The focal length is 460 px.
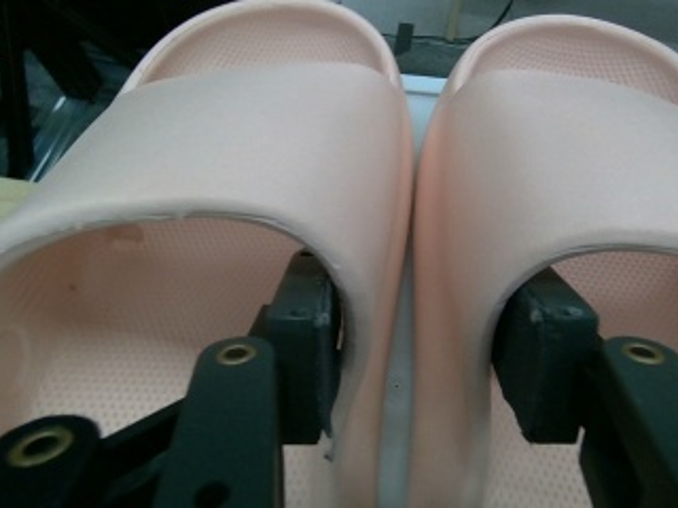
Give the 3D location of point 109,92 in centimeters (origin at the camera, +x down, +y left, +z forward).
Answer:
(-47.5, 67.0, 139.3)

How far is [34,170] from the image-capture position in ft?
4.063

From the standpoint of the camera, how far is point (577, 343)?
71 mm

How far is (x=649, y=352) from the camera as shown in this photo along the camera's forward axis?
0.220ft

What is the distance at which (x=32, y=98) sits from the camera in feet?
4.388

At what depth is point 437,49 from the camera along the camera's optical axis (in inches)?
57.79

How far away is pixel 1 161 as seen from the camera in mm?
1217

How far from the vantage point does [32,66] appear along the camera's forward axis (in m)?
1.354

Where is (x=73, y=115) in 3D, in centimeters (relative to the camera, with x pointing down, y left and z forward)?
(-38.9, 74.1, 133.8)

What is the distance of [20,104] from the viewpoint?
3.990 ft

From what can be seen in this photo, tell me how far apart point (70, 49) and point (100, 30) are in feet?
0.350

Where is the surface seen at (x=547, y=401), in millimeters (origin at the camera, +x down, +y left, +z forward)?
(24, -35, 73)

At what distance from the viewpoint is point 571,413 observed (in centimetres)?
7.4
